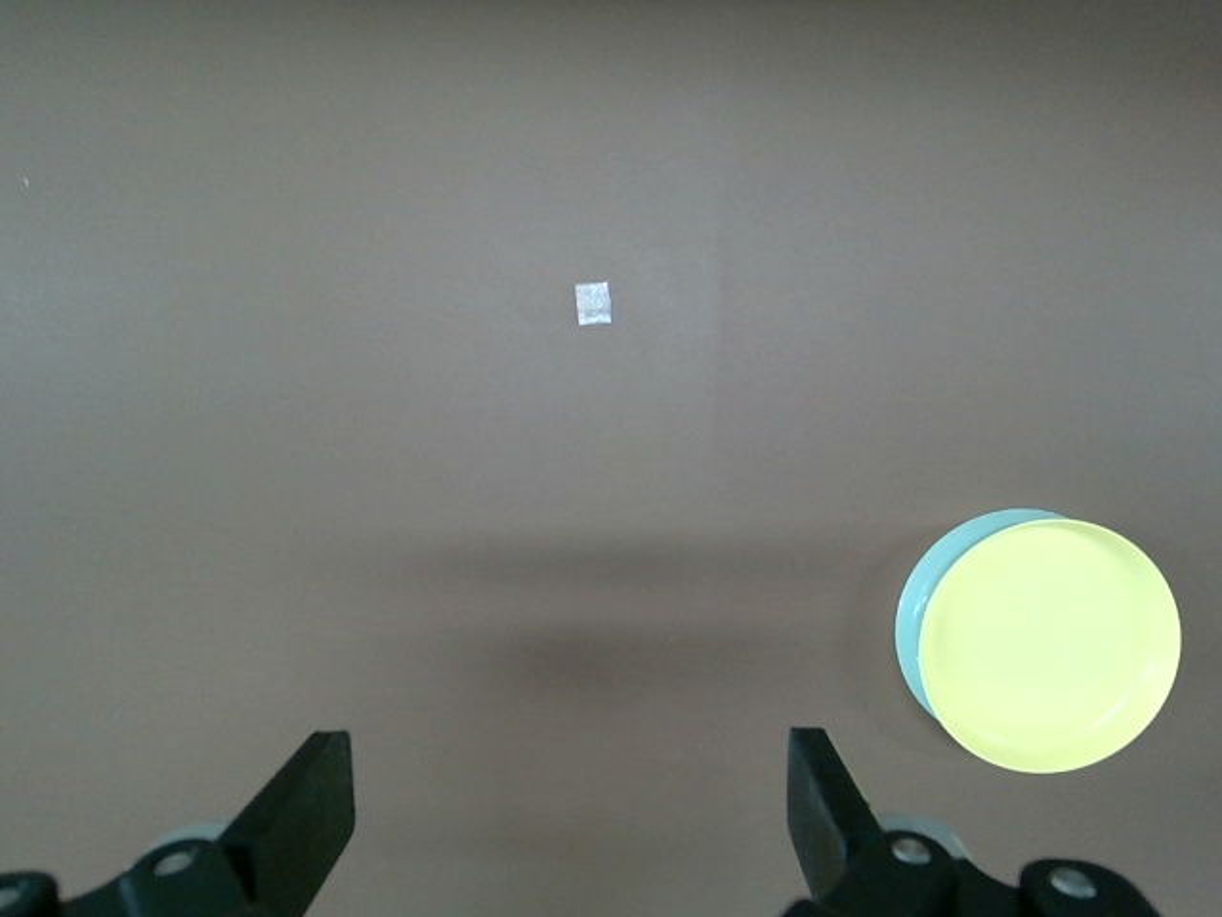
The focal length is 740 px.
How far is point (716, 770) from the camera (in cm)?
56.8
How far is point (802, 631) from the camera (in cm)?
55.7
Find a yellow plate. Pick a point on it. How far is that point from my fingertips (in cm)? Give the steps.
Where the fingertips would meet: at (570, 746), depth ≈ 16.4 cm
Yellow plate: at (1051, 631), depth ≈ 53.6 cm
Forward = object depth - fingertip depth = 53.6 - 16.4 = 37.2 cm
Right of the fingertips ≈ 32.7 cm
Down from the fingertips ≈ 5.8 cm
Straight-line distance = sqrt(forward^2 + right^2 + down^2) = sqrt(37.2^2 + 32.7^2 + 5.8^2) = 49.9 cm
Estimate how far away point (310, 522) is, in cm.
55.8
